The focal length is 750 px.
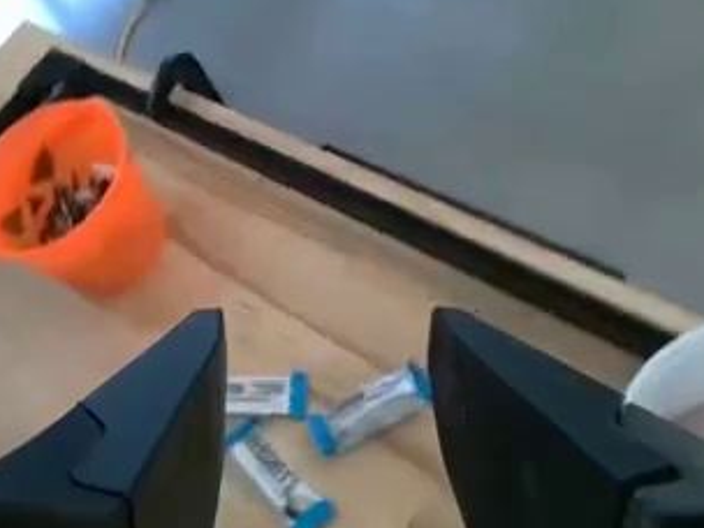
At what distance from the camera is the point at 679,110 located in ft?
5.219

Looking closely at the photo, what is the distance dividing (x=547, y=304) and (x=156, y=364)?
0.492m

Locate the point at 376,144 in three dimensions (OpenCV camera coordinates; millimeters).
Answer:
(51, -277, 1740)

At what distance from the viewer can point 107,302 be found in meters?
0.646

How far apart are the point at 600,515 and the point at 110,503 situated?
40 millimetres

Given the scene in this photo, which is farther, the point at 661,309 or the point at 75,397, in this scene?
the point at 75,397

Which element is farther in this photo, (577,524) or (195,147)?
(195,147)

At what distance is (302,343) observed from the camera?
58.6 centimetres

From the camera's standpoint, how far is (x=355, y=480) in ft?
1.738

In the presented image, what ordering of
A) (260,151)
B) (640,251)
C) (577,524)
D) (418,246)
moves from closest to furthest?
(577,524) → (418,246) → (260,151) → (640,251)

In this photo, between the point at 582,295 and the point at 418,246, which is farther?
the point at 418,246

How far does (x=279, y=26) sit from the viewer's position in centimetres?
199.9

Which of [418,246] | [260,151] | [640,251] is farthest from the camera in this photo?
[640,251]

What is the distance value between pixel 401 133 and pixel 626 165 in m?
0.478

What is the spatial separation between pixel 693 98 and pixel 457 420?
1.687 meters

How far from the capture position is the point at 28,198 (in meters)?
0.641

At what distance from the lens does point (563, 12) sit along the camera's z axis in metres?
1.781

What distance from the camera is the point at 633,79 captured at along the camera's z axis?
1.653 meters

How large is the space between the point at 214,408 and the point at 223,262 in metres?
0.556

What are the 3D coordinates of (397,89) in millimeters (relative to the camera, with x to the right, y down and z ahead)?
(104, -421, 1799)

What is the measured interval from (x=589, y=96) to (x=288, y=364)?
4.246 feet

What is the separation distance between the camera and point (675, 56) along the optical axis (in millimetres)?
1651

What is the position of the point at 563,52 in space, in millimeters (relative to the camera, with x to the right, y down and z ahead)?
(473, -482, 1729)
